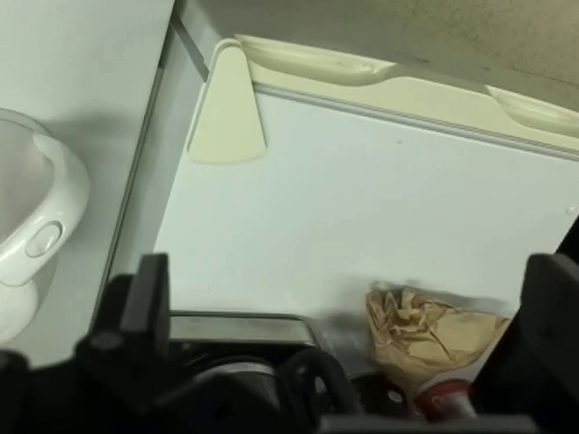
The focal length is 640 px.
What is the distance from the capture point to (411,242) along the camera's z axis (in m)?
0.83

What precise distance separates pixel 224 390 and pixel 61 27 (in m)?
0.65

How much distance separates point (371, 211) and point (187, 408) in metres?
0.71

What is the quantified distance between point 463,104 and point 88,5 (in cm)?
42.5

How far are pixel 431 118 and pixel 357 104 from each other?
92 mm

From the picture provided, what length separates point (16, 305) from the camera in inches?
22.25

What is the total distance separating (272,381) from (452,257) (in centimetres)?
32.3

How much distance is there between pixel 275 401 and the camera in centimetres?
64.2

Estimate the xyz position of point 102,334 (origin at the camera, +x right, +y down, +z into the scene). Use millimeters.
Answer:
(-34, 21, 115)

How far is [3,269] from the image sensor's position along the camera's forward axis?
1.758 ft

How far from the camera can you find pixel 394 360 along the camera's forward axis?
86.6cm

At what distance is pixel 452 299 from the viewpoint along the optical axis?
90.5 centimetres

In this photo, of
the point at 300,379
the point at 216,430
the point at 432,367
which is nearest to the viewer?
the point at 216,430

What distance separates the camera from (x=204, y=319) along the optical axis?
30.38 inches

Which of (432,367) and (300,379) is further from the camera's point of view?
(432,367)

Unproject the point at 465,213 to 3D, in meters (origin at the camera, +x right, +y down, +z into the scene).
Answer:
(0.217, -0.005, 0.832)

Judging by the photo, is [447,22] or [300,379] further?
[447,22]

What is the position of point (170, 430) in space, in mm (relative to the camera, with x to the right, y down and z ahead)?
(-17, 31, 91)

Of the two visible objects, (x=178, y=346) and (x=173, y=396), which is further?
(x=178, y=346)

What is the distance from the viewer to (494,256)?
0.89 m

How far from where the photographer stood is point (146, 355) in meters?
0.11

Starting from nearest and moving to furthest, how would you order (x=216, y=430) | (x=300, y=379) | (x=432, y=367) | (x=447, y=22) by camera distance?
(x=216, y=430) < (x=300, y=379) < (x=432, y=367) < (x=447, y=22)

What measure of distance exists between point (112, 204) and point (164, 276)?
0.67m
